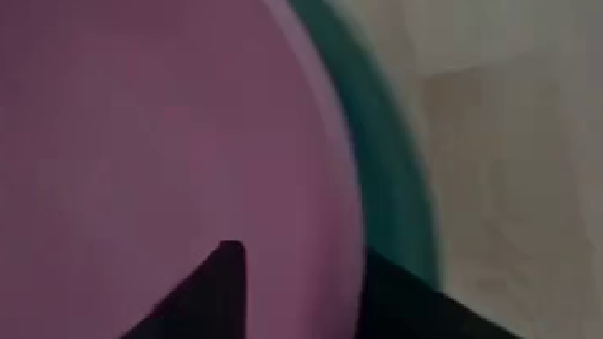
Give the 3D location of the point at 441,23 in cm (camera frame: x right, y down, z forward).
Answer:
(4.5, -4.7, 17.9)

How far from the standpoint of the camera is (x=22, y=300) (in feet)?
0.444

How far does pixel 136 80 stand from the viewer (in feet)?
0.438

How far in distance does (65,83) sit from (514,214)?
0.144m

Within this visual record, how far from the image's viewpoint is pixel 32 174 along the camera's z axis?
5.45 inches

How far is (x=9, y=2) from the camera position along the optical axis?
0.126 meters

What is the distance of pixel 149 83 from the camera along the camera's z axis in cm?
13.3

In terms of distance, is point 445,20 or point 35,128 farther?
point 445,20

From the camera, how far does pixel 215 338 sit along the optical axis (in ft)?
0.214

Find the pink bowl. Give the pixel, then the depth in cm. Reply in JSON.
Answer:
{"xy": [12, 151], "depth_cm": 13.8}

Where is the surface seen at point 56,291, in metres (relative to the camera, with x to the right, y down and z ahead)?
(-0.066, 0.033, 0.137)

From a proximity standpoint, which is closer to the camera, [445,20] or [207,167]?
[207,167]

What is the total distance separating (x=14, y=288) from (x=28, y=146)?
0.038 metres

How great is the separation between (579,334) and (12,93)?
18.9cm

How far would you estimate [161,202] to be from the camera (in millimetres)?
137

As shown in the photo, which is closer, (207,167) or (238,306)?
(238,306)

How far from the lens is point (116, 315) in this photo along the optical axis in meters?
0.137

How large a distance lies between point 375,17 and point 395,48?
0.040ft
